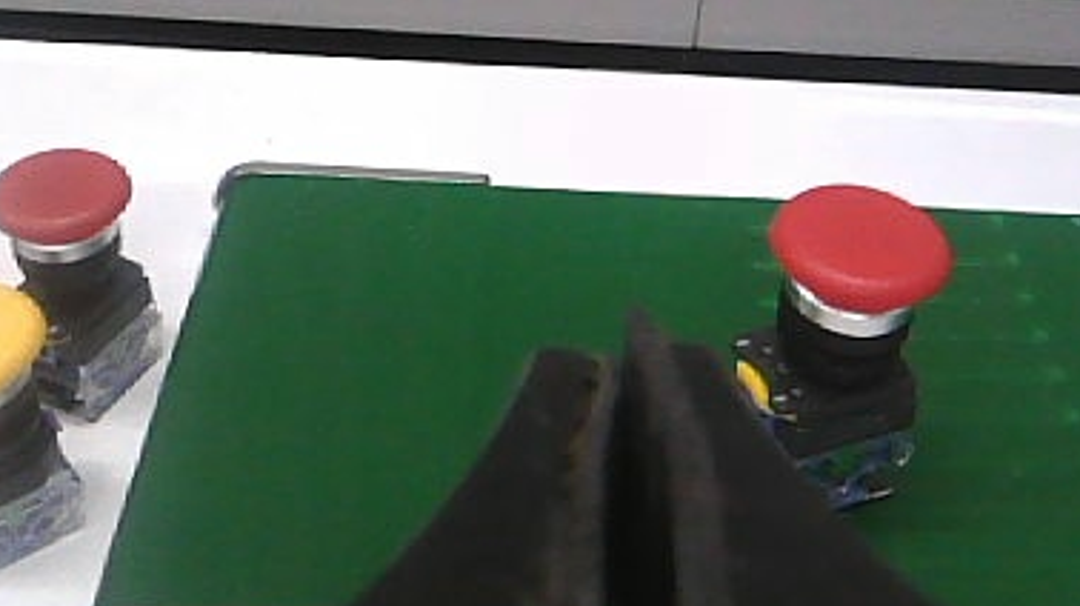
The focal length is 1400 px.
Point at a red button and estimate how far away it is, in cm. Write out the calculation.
Pixel: (872, 252)
Edges: (781, 210), (939, 290)
Size in the image = √((939 - 781)² + (290 - 210)²) = 177 px
Real size ≈ 3.8 cm
Distance from the camera = focal length · real size / size in the image = 1400 · 3.8 / 177 = 30.1 cm
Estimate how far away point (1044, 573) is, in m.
0.33
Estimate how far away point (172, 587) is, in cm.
30.1
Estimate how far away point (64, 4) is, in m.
0.58
